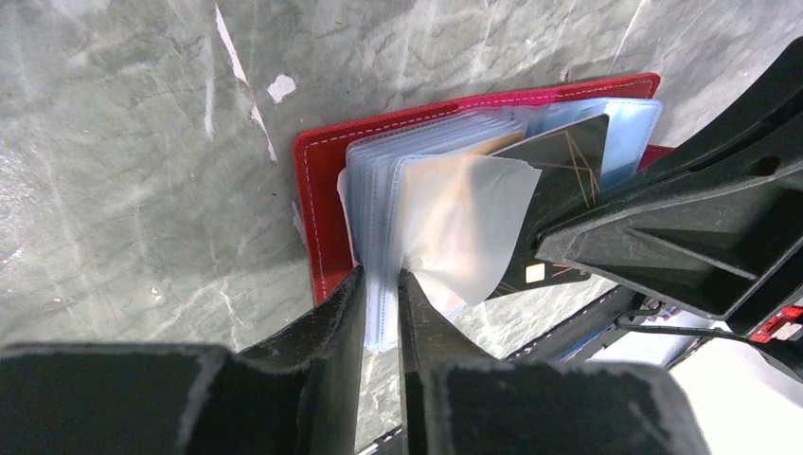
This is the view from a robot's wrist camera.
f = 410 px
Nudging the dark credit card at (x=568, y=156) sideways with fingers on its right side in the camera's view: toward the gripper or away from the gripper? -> Toward the gripper
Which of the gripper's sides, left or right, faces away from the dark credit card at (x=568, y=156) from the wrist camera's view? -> Left
